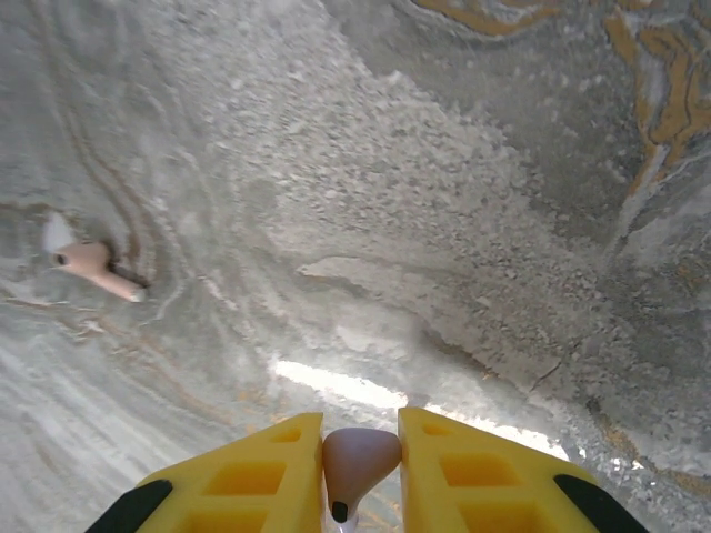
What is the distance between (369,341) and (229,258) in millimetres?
51

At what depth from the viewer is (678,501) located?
0.096 m

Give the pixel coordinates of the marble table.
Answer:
(467, 167)

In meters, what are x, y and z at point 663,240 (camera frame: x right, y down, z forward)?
(0.063, -0.005, 0.088)

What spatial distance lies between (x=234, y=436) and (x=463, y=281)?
0.320ft

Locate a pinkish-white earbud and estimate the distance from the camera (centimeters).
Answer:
(358,461), 8.6 centimeters

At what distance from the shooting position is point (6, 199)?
0.178 metres

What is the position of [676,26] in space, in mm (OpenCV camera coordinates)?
(60, -45, 81)

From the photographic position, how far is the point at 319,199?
119 mm

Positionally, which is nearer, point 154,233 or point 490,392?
point 490,392

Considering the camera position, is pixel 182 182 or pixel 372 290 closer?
pixel 372 290

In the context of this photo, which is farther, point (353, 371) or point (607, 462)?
point (353, 371)

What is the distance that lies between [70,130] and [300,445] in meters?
0.146

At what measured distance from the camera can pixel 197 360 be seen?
0.491ft

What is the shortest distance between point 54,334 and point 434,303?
0.542 ft

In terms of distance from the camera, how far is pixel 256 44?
0.386ft

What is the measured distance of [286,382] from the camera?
0.444 feet

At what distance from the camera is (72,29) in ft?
0.475

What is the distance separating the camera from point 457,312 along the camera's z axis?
10.9 cm
